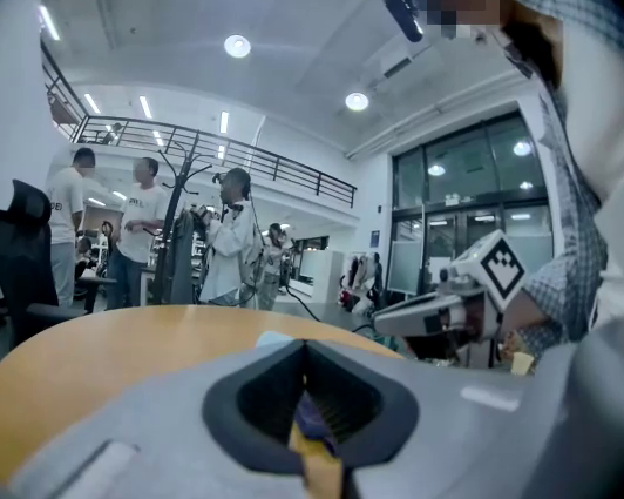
| the spot at <420, 332> distance from viewpoint (feet) | 0.6 |
| the spot at <298, 265> camera distance (feet) | 19.4 |
| camera depth of the spot at <337, 128> (feet) | 13.6 |
| camera-to-spot at <221, 141> distance (feet) | 10.5 |
| the spot at <263, 143> camera distance (feet) | 11.8 |
| the spot at <407, 267> depth (feet) | 12.2 |
